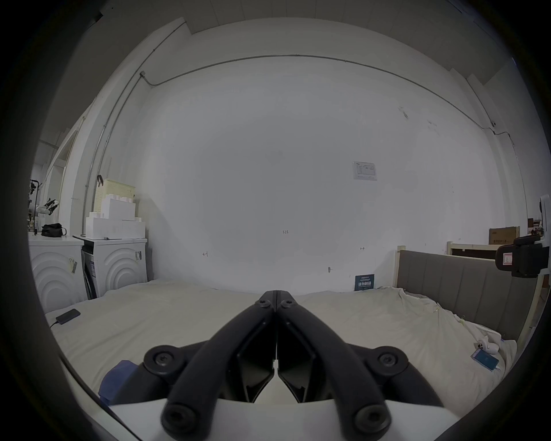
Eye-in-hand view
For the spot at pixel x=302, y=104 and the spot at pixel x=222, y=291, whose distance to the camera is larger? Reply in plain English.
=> It would be the spot at pixel x=302, y=104.
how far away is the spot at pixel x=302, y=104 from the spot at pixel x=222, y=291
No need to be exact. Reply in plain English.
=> Around 176 cm.
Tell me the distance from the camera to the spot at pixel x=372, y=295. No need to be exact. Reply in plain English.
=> I'd estimate 93 cm.
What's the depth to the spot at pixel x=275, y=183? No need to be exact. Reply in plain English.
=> That's 124 cm.
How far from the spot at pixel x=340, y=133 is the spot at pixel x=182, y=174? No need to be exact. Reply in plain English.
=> They're about 147 cm apart.
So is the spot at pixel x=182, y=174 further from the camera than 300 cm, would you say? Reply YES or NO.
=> NO
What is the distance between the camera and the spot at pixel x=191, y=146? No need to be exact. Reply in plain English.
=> Around 132 cm.
